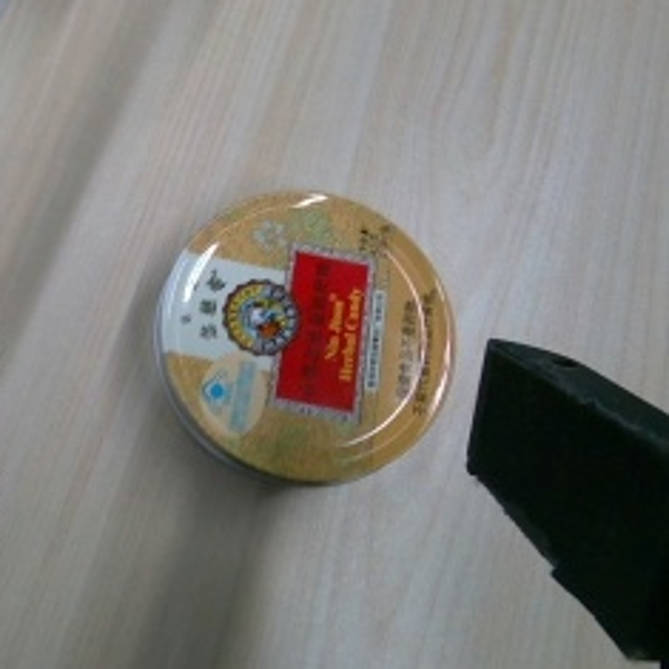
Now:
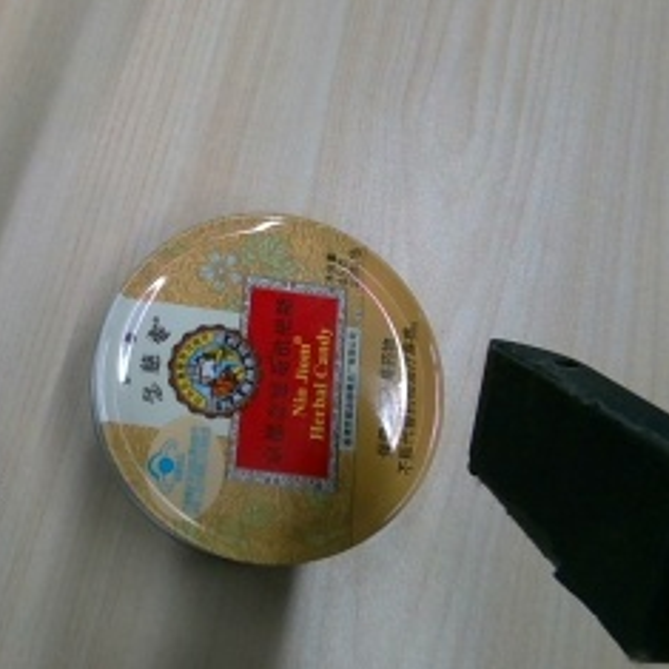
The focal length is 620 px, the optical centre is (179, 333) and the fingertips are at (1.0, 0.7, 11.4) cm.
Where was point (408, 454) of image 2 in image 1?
[422, 398]
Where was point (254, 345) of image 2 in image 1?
[296, 298]
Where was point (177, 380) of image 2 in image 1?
[230, 322]
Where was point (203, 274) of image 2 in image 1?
[256, 238]
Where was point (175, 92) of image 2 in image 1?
[233, 93]
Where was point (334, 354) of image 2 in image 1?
[363, 311]
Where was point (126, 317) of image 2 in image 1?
[189, 268]
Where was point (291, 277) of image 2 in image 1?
[330, 245]
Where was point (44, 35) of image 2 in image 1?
[123, 39]
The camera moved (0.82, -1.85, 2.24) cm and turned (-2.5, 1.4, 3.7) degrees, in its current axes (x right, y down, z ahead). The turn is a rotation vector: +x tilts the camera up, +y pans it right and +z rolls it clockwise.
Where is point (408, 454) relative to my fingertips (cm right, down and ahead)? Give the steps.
In image 1: (422, 398)
Lens distortion: small
With the camera's turn undone = (422, 398) rotated by (2.5, -1.4, -3.7) degrees = (407, 355)
Disparity in y = 355 - 454 = -99 px
Pixels from centre = 355 - 333 = 22 px
Depth = (focal length * move down - pixels from centre * move ahead) / disparity = (620 * (-1.85) - 22 * 2.24) / (-99) = (-1147 - 49.28) / (-99) = -1196.28 / (-99) = 12.1 cm
Right of the camera = (x - centre x) * depth / focal length = (408 - 179) * 12.1 / 620 = 4.5 cm
Down from the camera = (y - centre y) * depth / focal length = (454 - 333) * 12.1 / 620 = 2.4 cm
Offset = (right, down, depth) - fingertips = (4.5, 2.4, 12.1) - (1.0, 0.7, 11.4) = (3.5, 1.7, 0.7) cm
Is that point where the fingertips would close? maybe
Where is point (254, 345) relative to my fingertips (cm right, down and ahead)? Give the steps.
In image 1: (296, 298)
Lens distortion: small
With the camera's turn undone = (296, 298) rotated by (2.5, -1.4, -3.7) degrees = (277, 264)
Disparity in y = 264 - 345 = -81 px
Pixels from centre = 264 - 333 = -69 px
Depth = (focal length * move down - pixels from centre * move ahead) / disparity = (620 * (-1.85) - (-69) * 2.24) / (-81) = (-1147 - (-154.56)) / (-81) = -992.44 / (-81) = 12.3 cm
Right of the camera = (x - centre x) * depth / focal length = (254 - 179) * 12.3 / 620 = 1.5 cm
Down from the camera = (y - centre y) * depth / focal length = (345 - 333) * 12.3 / 620 = 0.2 cm
Offset = (right, down, depth) - fingertips = (1.5, 0.2, 12.3) - (1.0, 0.7, 11.4) = (0.5, -0.5, 0.9) cm
Is that point where the fingertips would close? maybe
